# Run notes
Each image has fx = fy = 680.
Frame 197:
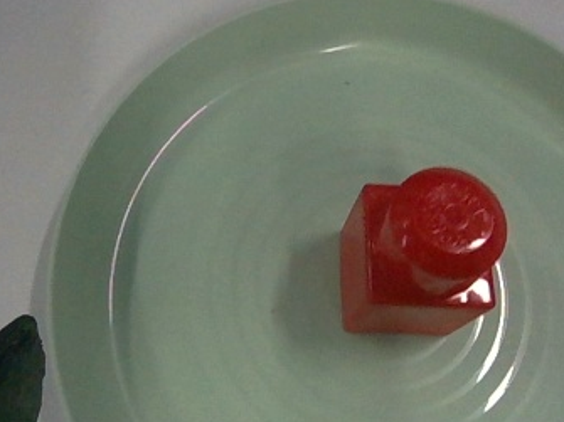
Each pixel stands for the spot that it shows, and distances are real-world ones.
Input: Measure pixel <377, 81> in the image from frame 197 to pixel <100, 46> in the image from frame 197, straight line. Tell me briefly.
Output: It comes to 0.096 meters.
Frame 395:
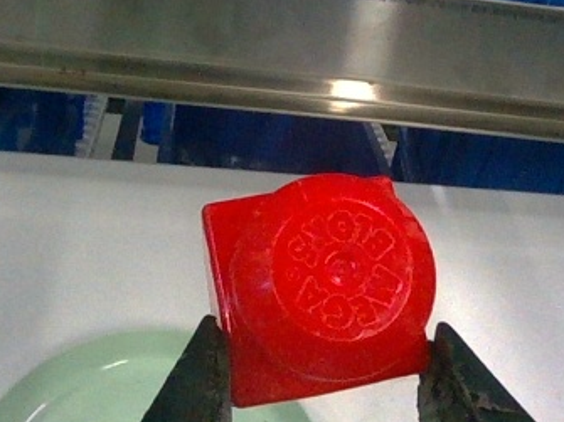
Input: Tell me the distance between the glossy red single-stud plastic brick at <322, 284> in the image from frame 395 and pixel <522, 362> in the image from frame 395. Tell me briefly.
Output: They're about 0.409 meters apart.
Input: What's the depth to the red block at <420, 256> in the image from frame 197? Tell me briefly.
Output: Its depth is about 0.148 meters.
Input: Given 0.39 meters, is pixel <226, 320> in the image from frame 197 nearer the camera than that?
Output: Yes
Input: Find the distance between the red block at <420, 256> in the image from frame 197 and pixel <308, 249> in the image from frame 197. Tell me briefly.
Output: About 0.058 meters.
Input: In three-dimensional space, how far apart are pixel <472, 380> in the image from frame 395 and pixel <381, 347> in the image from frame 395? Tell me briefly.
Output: Estimated: 0.014 meters.
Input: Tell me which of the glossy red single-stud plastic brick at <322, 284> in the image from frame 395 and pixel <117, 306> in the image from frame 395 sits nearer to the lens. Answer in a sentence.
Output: The closer one is the glossy red single-stud plastic brick at <322, 284> in the image from frame 395.
